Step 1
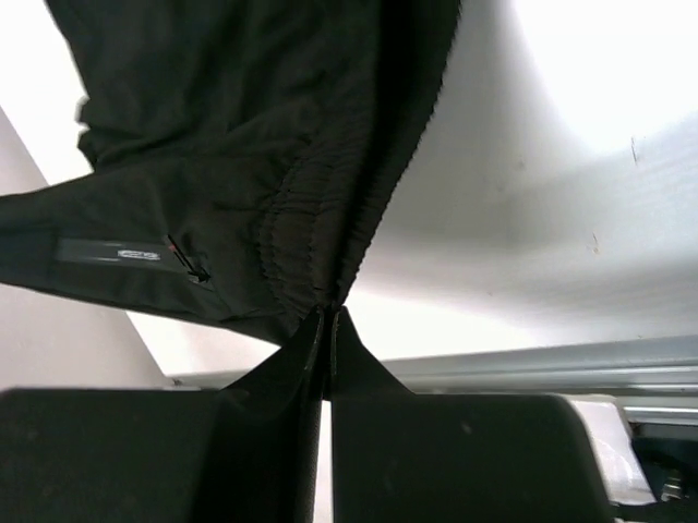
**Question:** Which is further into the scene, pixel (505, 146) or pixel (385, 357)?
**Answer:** pixel (385, 357)

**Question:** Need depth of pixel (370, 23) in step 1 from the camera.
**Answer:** 224 millimeters.

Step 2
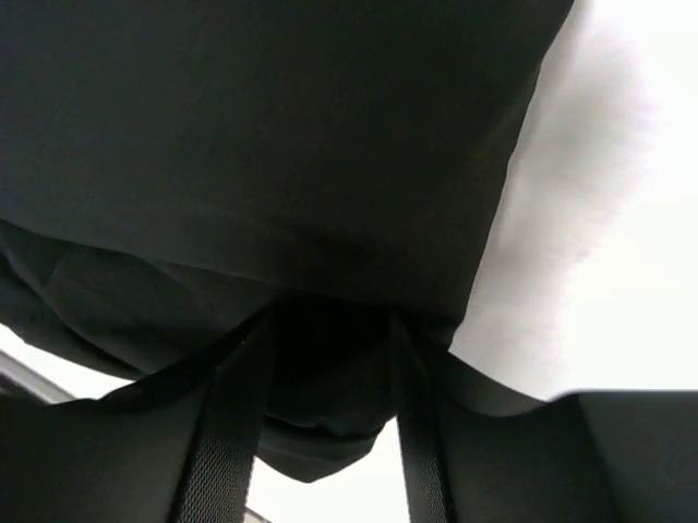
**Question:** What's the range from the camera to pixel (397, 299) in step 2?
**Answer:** That's 131 millimeters.

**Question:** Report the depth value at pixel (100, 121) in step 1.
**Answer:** 416 millimeters or so.

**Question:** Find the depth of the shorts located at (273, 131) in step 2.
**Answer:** The camera is 112 millimeters from the shorts located at (273, 131) in step 2.

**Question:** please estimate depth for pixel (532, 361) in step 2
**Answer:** Close to 137 millimeters.

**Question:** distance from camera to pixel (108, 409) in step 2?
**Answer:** Somewhere near 60 millimeters.

